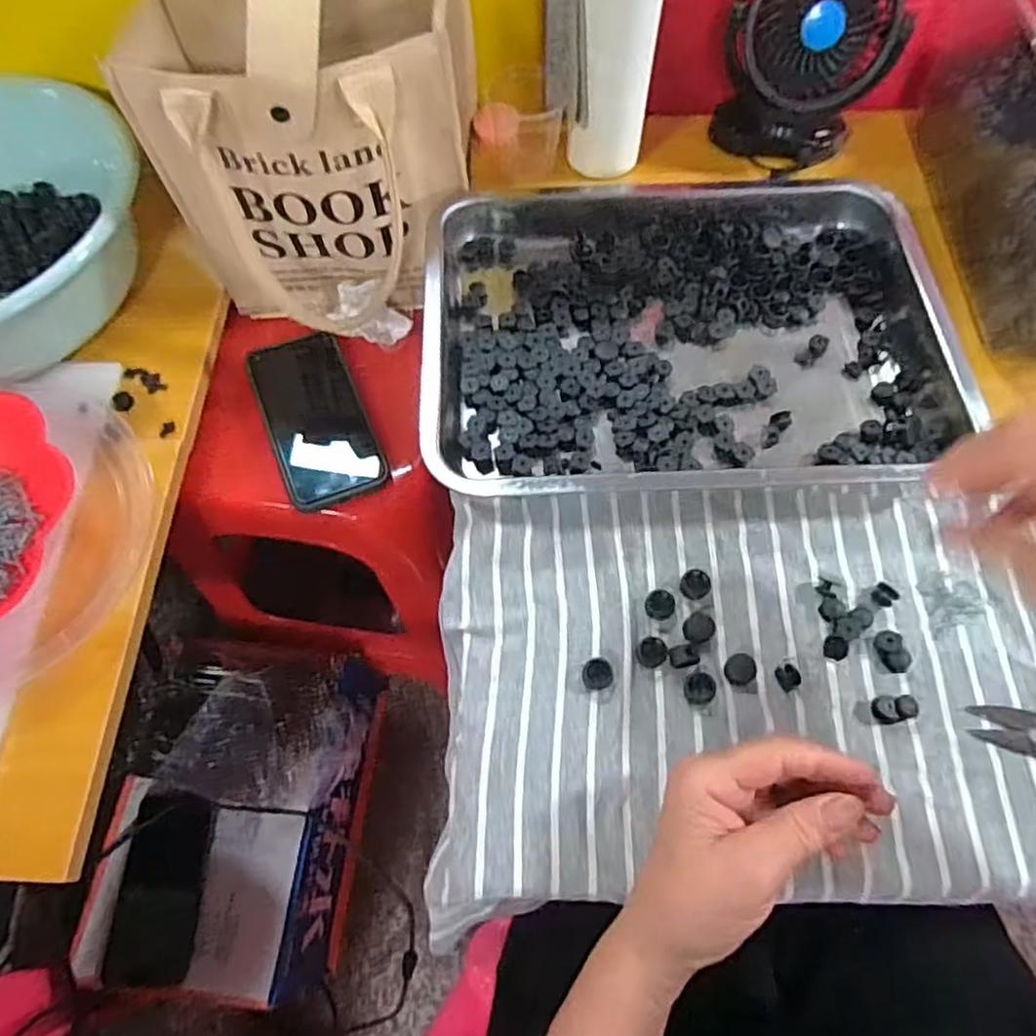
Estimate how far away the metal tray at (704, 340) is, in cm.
48.5
